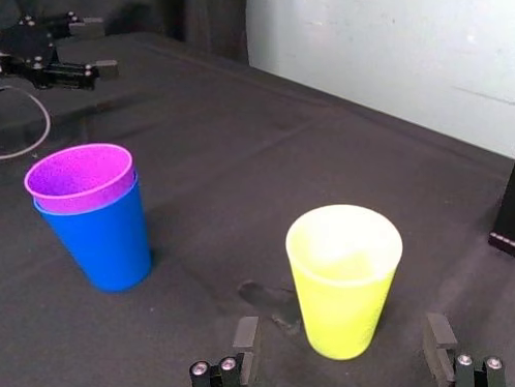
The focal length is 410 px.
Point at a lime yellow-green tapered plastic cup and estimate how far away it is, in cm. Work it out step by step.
Pixel: (343, 246)
Edge pixels: (334, 205), (367, 346)
Span in pixels = sqrt((367 - 334)^2 + (346 - 205)^2) = 145 px
Actual span ≈ 9.1 cm
Distance = focal length * actual span / span in pixels = 410 * 9.1 / 145 = 25.7 cm
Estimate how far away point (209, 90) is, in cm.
60.8
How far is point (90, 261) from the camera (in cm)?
27.5
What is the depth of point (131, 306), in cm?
29.0
